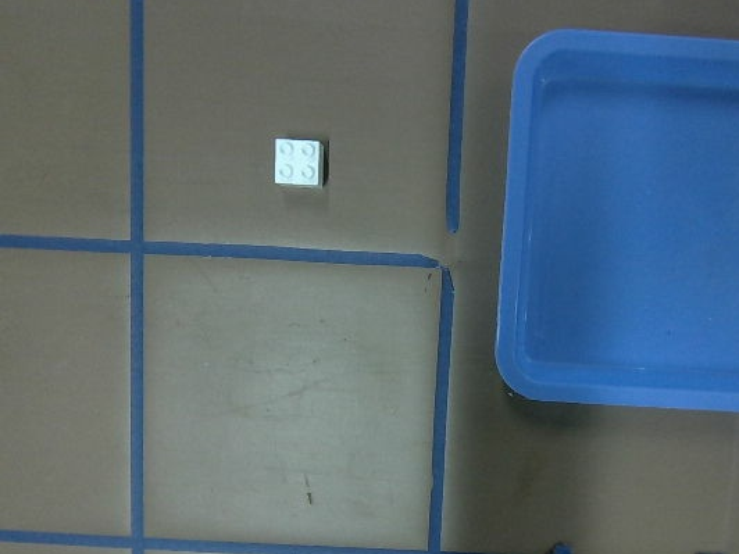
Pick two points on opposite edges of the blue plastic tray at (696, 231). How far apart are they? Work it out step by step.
Actual size ≈ 26.3 cm
Edge pixels: (691, 406), (711, 40)
Size in pixels = √((711 − 691)² + (406 − 40)²) = 367 px
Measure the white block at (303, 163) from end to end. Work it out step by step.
Actual size ≈ 3.5 cm
Edge pixels: (275, 163), (322, 163)
Size in pixels = 322 − 275 = 47 px
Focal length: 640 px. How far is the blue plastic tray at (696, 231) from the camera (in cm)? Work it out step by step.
Distance = focal length × actual size / size in pixels = 640 × 26.3 / 367 = 45.9 cm
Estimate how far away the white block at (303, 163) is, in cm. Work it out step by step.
Distance = focal length × actual size / size in pixels = 640 × 3.5 / 47 = 47.7 cm
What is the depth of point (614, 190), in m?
0.495
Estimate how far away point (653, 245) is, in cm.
50.0
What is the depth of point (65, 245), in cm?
49.6
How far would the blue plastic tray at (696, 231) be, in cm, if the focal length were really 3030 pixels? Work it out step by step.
Distance = focal length × actual size / size in pixels = 3030 × 26.3 / 367 = 217.1 cm
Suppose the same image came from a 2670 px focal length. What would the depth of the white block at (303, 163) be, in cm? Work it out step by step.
Distance = focal length × actual size / size in pixels = 2670 × 3.5 / 47 = 198.8 cm
